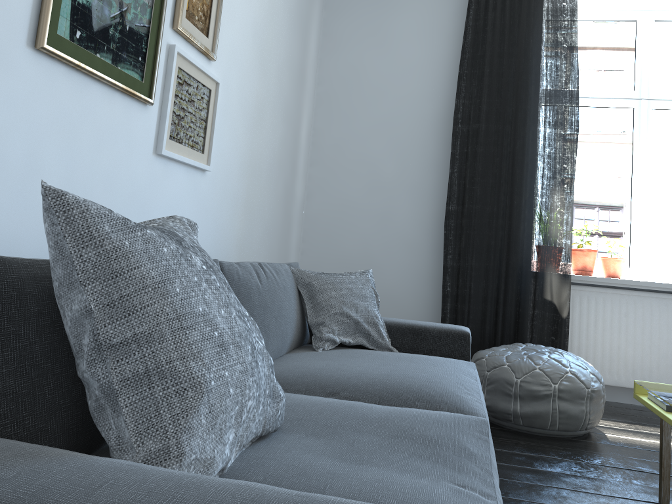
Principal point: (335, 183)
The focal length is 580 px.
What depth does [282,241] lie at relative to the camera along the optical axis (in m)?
3.63

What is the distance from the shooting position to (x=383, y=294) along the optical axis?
3.90m

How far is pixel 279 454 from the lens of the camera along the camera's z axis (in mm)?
1090

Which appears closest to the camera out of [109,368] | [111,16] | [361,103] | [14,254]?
[109,368]

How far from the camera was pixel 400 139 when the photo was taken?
158 inches

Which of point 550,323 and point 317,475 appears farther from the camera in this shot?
point 550,323

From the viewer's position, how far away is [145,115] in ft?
6.48

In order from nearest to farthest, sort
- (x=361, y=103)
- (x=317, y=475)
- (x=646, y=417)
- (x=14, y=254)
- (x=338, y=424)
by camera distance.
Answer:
(x=317, y=475) → (x=338, y=424) → (x=14, y=254) → (x=646, y=417) → (x=361, y=103)

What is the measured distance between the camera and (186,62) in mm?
2219

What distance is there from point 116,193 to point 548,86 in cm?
289

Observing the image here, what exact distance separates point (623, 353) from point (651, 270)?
2.51 feet

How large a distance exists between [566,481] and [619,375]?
1.66 m

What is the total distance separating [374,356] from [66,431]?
1458 millimetres

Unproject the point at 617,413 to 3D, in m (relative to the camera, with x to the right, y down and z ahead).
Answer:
(1.63, 1.33, 3.34)

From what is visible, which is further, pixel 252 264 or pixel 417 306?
pixel 417 306

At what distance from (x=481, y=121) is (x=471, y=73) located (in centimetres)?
34

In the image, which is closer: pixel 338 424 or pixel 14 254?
pixel 338 424

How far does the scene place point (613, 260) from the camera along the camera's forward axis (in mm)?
3801

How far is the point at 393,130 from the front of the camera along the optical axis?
404cm

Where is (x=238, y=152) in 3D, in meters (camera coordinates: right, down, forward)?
(-0.48, -0.15, 2.82)

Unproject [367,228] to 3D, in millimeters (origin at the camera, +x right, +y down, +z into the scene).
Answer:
(219, 310, 3982)

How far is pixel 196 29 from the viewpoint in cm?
228

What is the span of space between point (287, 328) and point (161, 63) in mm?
1087
